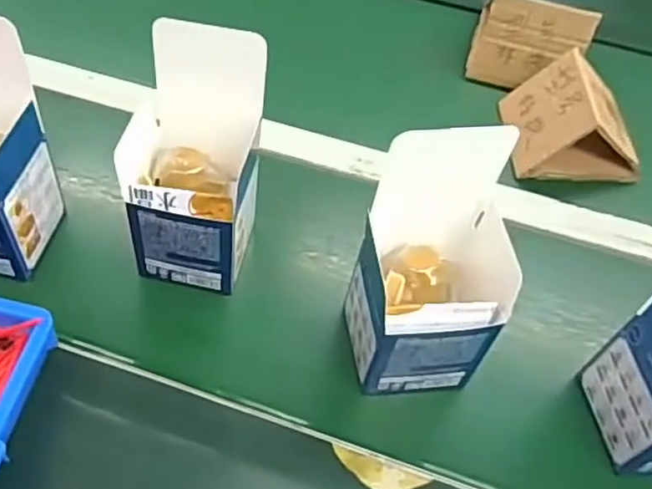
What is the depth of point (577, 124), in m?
0.577
